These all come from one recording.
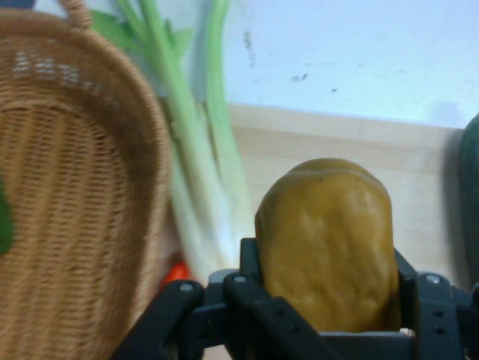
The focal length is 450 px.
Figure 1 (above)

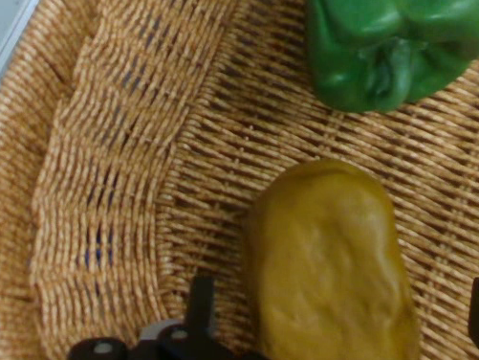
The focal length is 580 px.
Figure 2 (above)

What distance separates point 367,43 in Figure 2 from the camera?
19.1 cm.

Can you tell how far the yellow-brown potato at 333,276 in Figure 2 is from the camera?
About 18.6 cm from the camera.

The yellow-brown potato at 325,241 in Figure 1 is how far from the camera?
It's roughly 14.2 cm from the lens.

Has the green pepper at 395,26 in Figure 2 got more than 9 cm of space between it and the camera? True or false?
True.

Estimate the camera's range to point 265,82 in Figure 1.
Maybe 42.1 cm.

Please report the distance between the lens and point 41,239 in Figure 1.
Its depth is about 35.5 cm.

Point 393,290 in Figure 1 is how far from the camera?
Roughly 14.0 cm.

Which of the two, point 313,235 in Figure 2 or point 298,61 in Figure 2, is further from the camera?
The more distant is point 298,61 in Figure 2.

